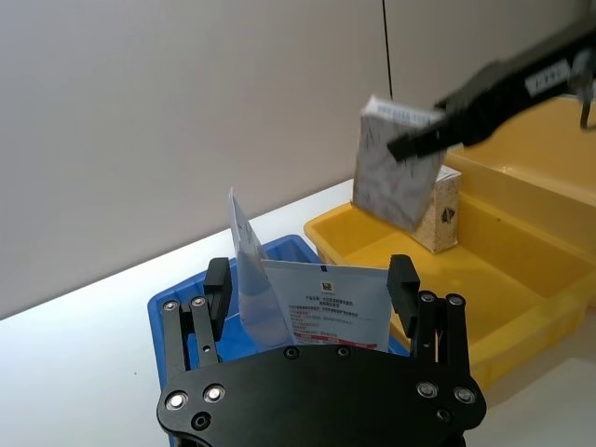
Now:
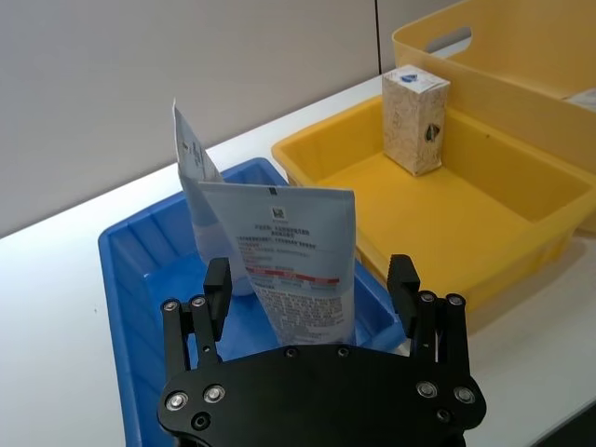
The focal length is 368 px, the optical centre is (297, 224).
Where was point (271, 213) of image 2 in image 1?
[321, 286]
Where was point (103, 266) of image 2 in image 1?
[156, 327]
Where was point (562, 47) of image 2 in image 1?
[560, 144]
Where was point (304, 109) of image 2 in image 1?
[331, 189]
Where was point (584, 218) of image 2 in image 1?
[590, 296]
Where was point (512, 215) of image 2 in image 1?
[527, 291]
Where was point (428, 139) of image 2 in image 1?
[445, 220]
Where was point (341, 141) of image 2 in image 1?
[366, 220]
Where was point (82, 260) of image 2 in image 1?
[128, 321]
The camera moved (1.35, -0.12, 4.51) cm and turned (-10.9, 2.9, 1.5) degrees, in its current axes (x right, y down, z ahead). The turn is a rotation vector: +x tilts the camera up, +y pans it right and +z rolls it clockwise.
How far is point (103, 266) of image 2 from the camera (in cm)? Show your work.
Same point in image 1: (156, 327)
Lens distortion: small
With the camera's turn undone = (156, 327) rotated by (10.9, -2.9, -1.5) degrees = (141, 260)
Parallax in x = 141 − 103 = 38 px
Pixels from centre = 141 − 297 = -156 px
Depth = (focal length × move right − pixels from centre × move ahead) ÷ parallax = (368 × 1.35 − (-156) × 4.51) ÷ 38 = (496.8 − (-703.56)) ÷ 38 = 1200.36 ÷ 38 = 31.6 cm
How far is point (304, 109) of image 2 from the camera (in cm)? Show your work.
Same point in image 1: (331, 189)
Lens distortion: small
With the camera's turn undone = (331, 189) rotated by (10.9, -2.9, -1.5) degrees = (311, 116)
Parallax in x = 311 − 304 = 7 px, too small to triangulate
Depth ≈ 58.6 cm
